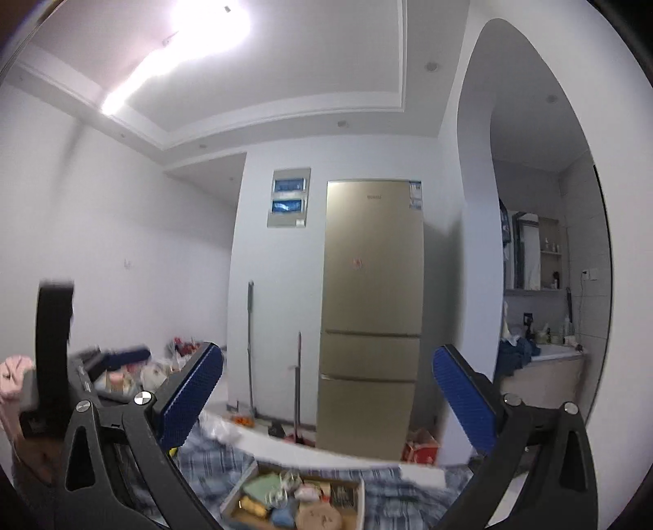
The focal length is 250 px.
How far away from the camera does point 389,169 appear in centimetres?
180.0

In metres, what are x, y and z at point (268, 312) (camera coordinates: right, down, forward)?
(-0.445, 0.315, 1.912)

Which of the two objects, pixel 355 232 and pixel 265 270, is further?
pixel 265 270

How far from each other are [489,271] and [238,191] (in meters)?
3.186

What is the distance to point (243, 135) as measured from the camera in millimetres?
1931

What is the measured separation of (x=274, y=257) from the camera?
1.941m

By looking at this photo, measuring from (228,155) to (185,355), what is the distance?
2352mm

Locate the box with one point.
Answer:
[361,502]

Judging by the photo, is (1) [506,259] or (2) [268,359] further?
(2) [268,359]

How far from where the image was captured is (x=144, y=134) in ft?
5.624

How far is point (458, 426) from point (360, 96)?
7.739ft

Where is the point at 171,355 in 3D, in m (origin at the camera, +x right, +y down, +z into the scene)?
(-1.942, 1.053, 2.606)

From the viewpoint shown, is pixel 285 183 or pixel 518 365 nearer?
pixel 518 365

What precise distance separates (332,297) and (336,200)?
522 mm

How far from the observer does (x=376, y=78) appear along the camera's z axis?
1372mm

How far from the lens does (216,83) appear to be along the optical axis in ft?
4.620

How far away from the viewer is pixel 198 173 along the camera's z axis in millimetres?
2552

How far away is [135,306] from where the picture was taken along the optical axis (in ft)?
7.069
